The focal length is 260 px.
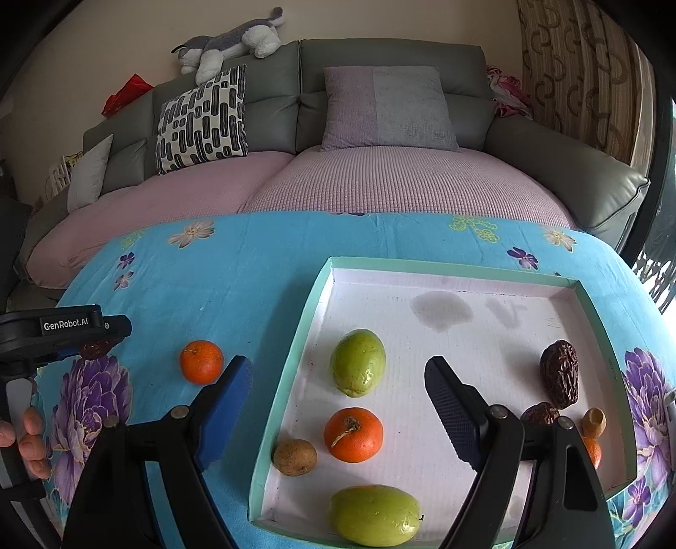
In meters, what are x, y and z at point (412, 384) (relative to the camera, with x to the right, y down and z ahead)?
(0.057, 0.070, 0.178)

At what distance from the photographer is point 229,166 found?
26.24 inches

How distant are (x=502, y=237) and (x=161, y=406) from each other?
45.0 cm

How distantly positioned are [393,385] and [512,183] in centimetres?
54.8

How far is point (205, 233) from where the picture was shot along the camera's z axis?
1.188 ft

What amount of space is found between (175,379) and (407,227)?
0.328 metres

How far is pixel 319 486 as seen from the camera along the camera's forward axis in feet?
0.427

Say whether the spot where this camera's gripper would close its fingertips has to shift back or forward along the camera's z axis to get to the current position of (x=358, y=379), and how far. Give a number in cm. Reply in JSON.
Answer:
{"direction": "forward", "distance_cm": 2.7}

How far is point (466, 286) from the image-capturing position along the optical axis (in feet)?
0.784

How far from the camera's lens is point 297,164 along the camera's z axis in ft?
2.030

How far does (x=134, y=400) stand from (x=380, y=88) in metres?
0.892

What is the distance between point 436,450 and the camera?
0.140 metres

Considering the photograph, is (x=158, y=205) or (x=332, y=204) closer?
(x=332, y=204)

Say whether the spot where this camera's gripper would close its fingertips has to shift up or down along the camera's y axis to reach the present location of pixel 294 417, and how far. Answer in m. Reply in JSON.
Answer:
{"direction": "down", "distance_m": 0.054}

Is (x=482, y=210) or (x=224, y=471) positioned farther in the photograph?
(x=482, y=210)

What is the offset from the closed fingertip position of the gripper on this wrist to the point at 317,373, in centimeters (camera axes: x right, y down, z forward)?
(-1.6, 2.8, 6.3)

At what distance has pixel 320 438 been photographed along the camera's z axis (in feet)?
0.509

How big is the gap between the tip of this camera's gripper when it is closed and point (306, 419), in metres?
0.069

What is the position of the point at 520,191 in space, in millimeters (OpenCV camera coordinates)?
(397, -214, 426)

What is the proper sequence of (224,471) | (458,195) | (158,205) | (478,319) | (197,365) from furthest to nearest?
(158,205) → (458,195) → (478,319) → (197,365) → (224,471)

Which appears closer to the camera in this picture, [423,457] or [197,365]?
[423,457]

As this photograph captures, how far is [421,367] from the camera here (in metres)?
0.188

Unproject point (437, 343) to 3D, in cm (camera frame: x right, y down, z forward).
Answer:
(8.4, 4.4, 20.2)

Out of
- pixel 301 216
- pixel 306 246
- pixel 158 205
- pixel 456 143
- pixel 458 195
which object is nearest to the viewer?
pixel 306 246

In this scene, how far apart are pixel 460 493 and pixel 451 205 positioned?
41.5cm

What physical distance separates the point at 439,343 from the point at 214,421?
7.15 inches

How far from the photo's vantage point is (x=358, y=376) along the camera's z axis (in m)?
0.156
